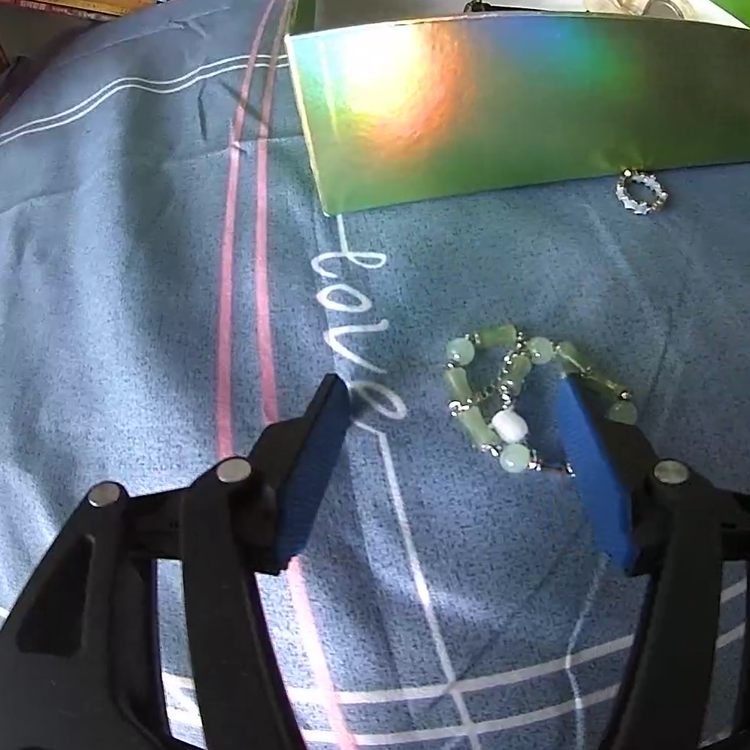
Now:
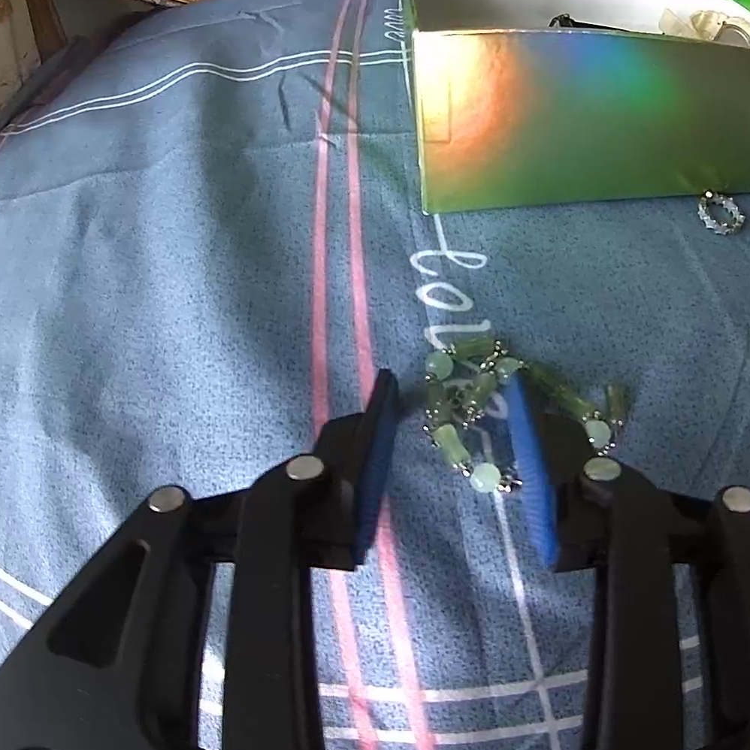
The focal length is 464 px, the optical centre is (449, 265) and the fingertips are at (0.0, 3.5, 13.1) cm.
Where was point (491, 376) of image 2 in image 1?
[387, 376]
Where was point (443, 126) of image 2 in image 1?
[329, 128]
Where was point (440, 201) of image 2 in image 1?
[342, 201]
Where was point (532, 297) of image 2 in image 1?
[432, 294]
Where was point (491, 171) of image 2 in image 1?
[388, 168]
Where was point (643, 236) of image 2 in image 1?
[554, 222]
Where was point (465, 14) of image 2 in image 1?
[374, 8]
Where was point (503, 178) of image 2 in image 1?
[402, 173]
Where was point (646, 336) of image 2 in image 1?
[554, 327]
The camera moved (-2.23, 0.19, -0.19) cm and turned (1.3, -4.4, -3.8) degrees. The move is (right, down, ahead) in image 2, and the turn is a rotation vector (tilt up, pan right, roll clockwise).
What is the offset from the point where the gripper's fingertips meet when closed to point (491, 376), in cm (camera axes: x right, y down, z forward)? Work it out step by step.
Match in image 1: (387, 376)
Lens distortion: small
Corrected for the turn = (387, 376) rotated by (-1.3, 4.4, 3.8) degrees = (415, 383)
Shift in x = 415 - 491 = -76 px
Pixels from centre = 415 - 449 = -34 px
Depth = (focal length * move right - pixels from centre * move ahead) / shift = (464 * (-2.23) - (-34) * (-0.19)) / (-76) = (-1034.72 - 6.46) / (-76) = -1041.18 / (-76) = 13.7 cm
Right of the camera = (x - centre x) * depth / focal length = (491 - 449) * 13.7 / 464 = 1.2 cm
Down from the camera = (y - centre y) * depth / focal length = (376 - 265) * 13.7 / 464 = 3.3 cm
Offset = (right, down, depth) - fingertips = (1.2, 3.3, 13.7) - (0.0, 3.5, 13.1) = (1.2, -0.2, 0.6) cm
Between the fingers? maybe
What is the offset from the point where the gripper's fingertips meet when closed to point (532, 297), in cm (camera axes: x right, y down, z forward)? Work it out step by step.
Match in image 1: (432, 294)
Lens distortion: small
Corrected for the turn = (432, 294) rotated by (-1.3, 4.4, 3.8) degrees = (465, 305)
Shift in x = 465 - 532 = -67 px
Pixels from centre = 465 - 449 = 16 px
Depth = (focal length * move right - pixels from centre * move ahead) / shift = (464 * (-2.23) - 16 * (-0.19)) / (-67) = (-1034.72 - (-3.04)) / (-67) = -1031.68 / (-67) = 15.4 cm
Right of the camera = (x - centre x) * depth / focal length = (532 - 449) * 15.4 / 464 = 2.8 cm
Down from the camera = (y - centre y) * depth / focal length = (297 - 265) * 15.4 / 464 = 1.1 cm
Offset = (right, down, depth) - fingertips = (2.8, 1.1, 15.4) - (0.0, 3.5, 13.1) = (2.8, -2.4, 2.3) cm
Between the fingers? no
